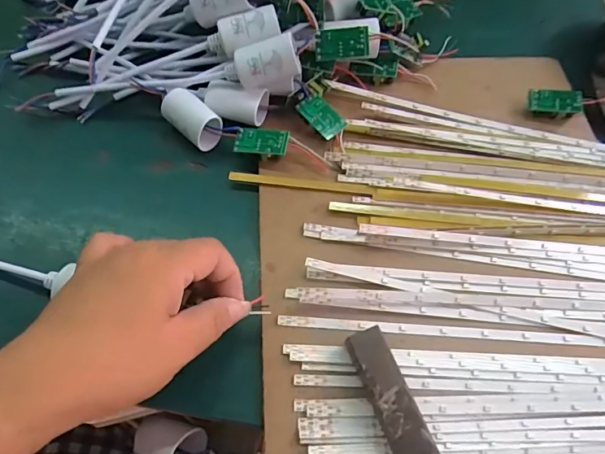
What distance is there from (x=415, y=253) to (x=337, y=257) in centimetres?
5.3

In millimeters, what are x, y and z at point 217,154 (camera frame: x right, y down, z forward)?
(-65, -55, 344)

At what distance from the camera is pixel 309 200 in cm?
32.2

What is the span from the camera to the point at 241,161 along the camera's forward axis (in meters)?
0.341

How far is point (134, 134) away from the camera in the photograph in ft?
1.137

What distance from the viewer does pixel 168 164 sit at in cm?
33.8

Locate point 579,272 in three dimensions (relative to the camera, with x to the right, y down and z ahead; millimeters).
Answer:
(183, 30, 307)

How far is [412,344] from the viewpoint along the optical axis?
0.914 ft

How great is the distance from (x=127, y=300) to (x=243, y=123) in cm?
17.9

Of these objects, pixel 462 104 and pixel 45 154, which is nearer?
pixel 45 154

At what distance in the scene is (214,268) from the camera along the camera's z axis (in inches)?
9.45

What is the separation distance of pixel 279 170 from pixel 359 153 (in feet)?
0.195

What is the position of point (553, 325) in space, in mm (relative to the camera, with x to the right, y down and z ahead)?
(156, 62, 289)

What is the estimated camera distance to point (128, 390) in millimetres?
198

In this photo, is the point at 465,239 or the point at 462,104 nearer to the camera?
the point at 465,239

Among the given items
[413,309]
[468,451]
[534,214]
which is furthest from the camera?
[534,214]

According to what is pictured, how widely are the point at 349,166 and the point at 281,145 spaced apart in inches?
2.02

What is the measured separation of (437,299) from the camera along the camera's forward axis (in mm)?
287

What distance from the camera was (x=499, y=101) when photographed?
1.239 ft

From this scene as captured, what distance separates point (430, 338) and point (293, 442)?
10.2 cm

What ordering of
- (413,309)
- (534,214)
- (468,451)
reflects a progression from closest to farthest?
1. (468,451)
2. (413,309)
3. (534,214)

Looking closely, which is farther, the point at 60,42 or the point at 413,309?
the point at 60,42

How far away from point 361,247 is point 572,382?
0.147 m
